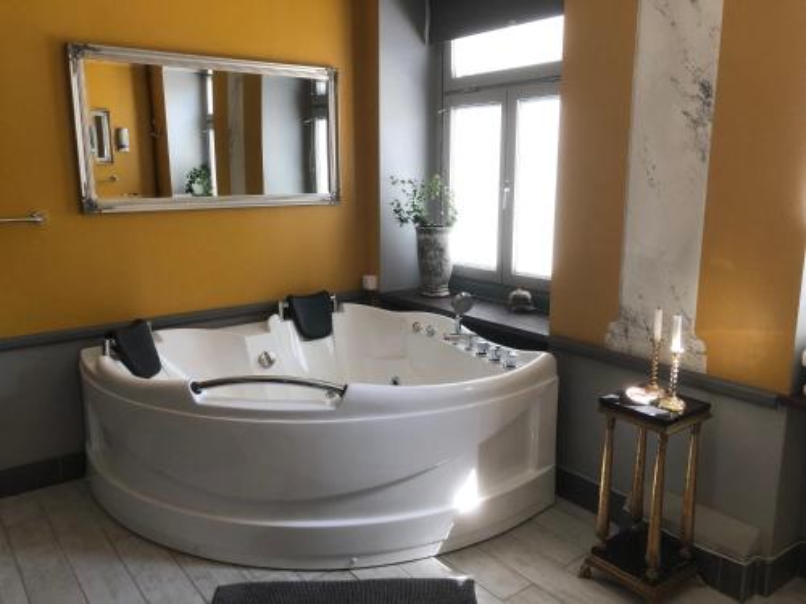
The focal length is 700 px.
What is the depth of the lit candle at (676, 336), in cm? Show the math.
Edge pixels: (677, 314), (677, 354)
Actual size ≈ 12.1 cm
Size in the image = 354 - 314 = 40 px
Distance from the camera = focal length · actual size / size in the image = 700 · 12.1 / 40 = 211.8 cm
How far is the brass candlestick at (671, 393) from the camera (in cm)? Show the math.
Edge pixels: (680, 353), (665, 410)
Actual size ≈ 18.2 cm
Size in the image = √((680 - 665)² + (410 - 353)²) = 59 px
Distance from the camera = focal length · actual size / size in the image = 700 · 18.2 / 59 = 215.9 cm
